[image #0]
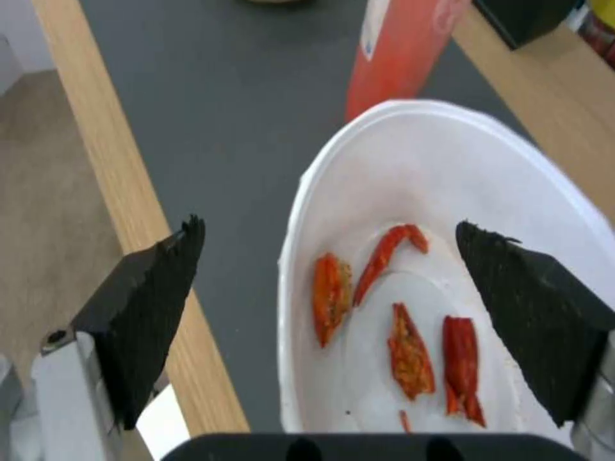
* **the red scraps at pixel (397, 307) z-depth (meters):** 0.26
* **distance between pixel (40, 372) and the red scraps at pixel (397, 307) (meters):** 0.24
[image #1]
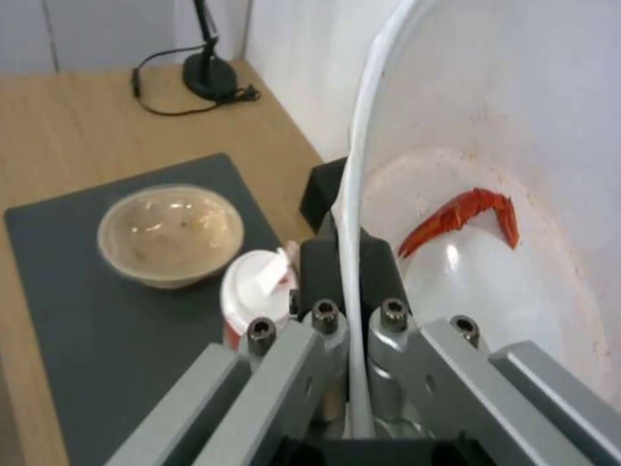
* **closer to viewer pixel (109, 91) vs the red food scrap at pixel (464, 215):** red food scrap at pixel (464, 215)
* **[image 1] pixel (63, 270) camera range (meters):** 0.50
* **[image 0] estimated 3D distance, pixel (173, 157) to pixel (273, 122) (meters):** 0.10
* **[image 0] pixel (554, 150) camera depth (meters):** 0.38
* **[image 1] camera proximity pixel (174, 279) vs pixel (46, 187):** pixel (174, 279)
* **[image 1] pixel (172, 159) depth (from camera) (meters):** 0.69
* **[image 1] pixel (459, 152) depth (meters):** 0.20
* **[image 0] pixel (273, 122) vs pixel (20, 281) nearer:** pixel (273, 122)
